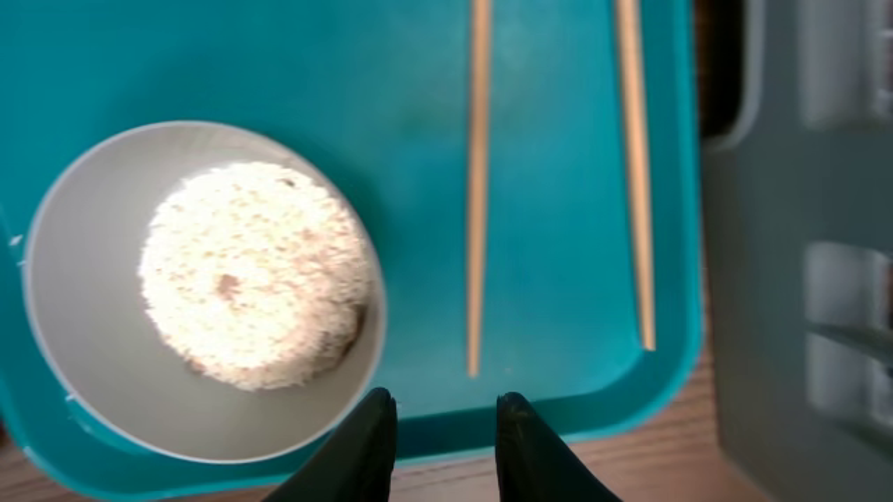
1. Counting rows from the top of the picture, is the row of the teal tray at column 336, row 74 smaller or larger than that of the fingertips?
smaller
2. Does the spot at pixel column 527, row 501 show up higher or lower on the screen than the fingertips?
lower
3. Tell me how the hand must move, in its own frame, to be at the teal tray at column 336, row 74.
left by 4 cm, up by 6 cm, forward by 12 cm
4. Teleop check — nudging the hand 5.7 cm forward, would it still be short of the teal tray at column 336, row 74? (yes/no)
yes
